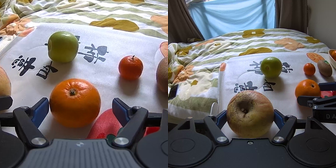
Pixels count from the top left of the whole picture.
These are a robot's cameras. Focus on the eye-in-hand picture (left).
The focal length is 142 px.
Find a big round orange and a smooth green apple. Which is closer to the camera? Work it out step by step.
Big round orange: at (75, 102), depth ≈ 13.9 cm
Smooth green apple: at (63, 48), depth ≈ 21.9 cm
Compare the depths: 13.9 < 21.9
Answer: big round orange
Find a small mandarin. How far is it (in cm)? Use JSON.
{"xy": [130, 68], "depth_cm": 18.9}
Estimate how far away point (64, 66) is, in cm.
23.6
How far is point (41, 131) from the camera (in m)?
0.16
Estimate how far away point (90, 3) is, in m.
0.93
